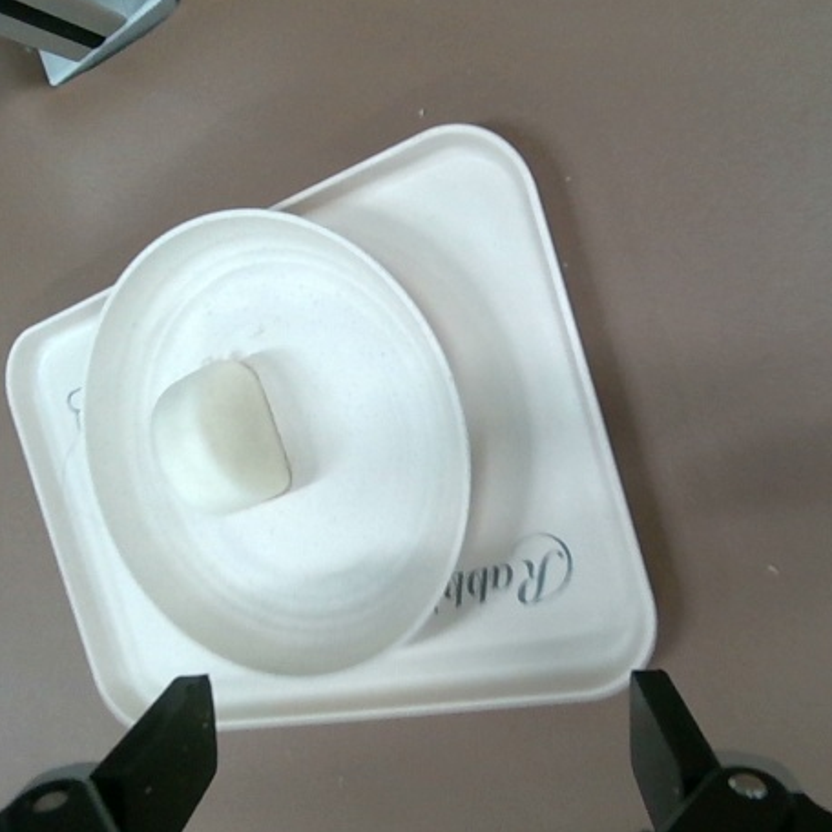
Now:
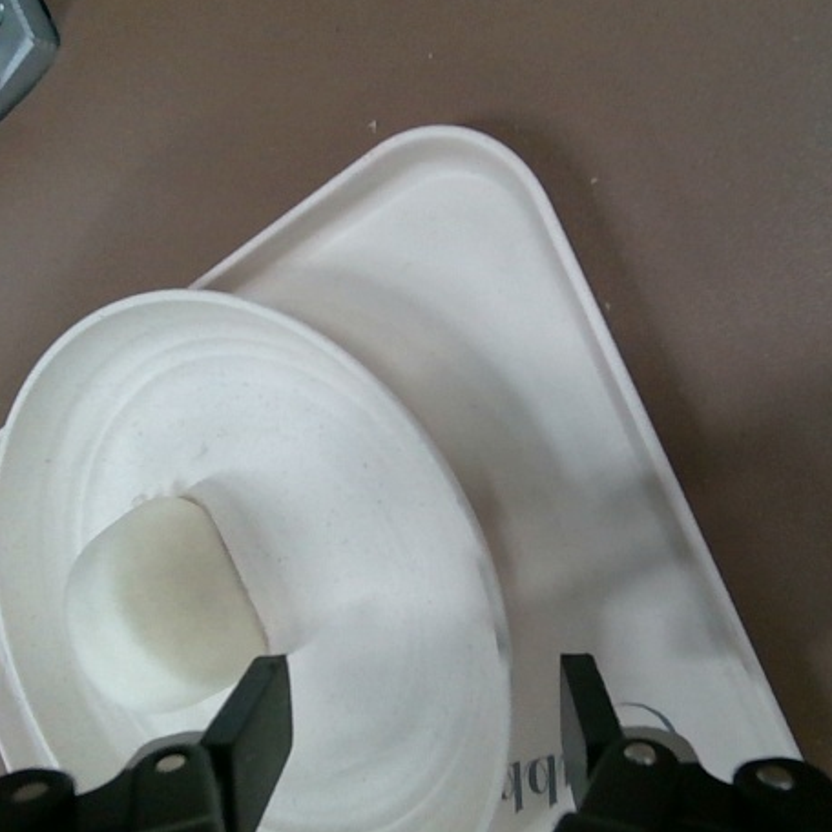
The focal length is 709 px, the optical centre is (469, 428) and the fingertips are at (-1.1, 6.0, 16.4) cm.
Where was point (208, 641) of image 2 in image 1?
[255, 465]
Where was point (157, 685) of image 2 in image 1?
[220, 488]
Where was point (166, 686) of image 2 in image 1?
[226, 491]
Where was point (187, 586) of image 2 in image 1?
[242, 425]
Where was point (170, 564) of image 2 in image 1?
[232, 407]
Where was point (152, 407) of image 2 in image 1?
[222, 294]
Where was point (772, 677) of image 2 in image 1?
[639, 535]
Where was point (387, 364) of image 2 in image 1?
[411, 283]
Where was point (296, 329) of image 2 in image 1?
[352, 249]
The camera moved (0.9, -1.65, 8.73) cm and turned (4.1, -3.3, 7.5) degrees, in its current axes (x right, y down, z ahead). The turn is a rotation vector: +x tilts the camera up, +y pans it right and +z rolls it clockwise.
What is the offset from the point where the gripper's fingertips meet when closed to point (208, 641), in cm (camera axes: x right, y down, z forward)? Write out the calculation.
Same point in image 1: (255, 465)
Lens distortion: small
Corrected for the turn = (255, 465) rotated by (-4.1, 3.3, -7.5) degrees = (307, 540)
Parallax in y = 540 - 641 = -101 px
Pixels from centre = 540 - 428 = 112 px
Depth = (focal length * move down - pixels from centre * move ahead) / parallax = (709 * (-1.65) - 112 * 8.73) / (-101) = (-1169.85 - 977.76) / (-101) = -2147.61 / (-101) = 21.3 cm
Right of the camera = (x - centre x) * depth / focal length = (208 - 469) * 21.3 / 709 = -7.8 cm
Down from the camera = (y - centre y) * depth / focal length = (641 - 428) * 21.3 / 709 = 6.4 cm
From the fingertips = (right, down, depth) - fingertips = (-7.8, 6.4, 21.3) - (-1.1, 6.0, 16.4) = (-6.7, 0.4, 4.9) cm
Would closing now pinch that exact spot? no
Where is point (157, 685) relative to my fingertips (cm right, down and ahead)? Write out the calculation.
Same point in image 1: (220, 488)
Lens distortion: small
Corrected for the turn = (220, 488) rotated by (-4.1, 3.3, -7.5) degrees = (276, 567)
Parallax in x = 276 - 157 = 119 px
Pixels from centre = 276 - 469 = -193 px
Depth = (focal length * move right - pixels from centre * move ahead) / parallax = (709 * 0.9 - (-193) * 8.73) / 119 = (638.1 - (-1684.89)) / 119 = 2322.99 / 119 = 19.5 cm
Right of the camera = (x - centre x) * depth / focal length = (157 - 469) * 19.5 / 709 = -8.6 cm
Down from the camera = (y - centre y) * depth / focal length = (685 - 428) * 19.5 / 709 = 7.1 cm
From the fingertips = (right, down, depth) - fingertips = (-8.6, 7.1, 19.5) - (-1.1, 6.0, 16.4) = (-7.5, 1.1, 3.1) cm
Would closing now pinch that exact spot? no
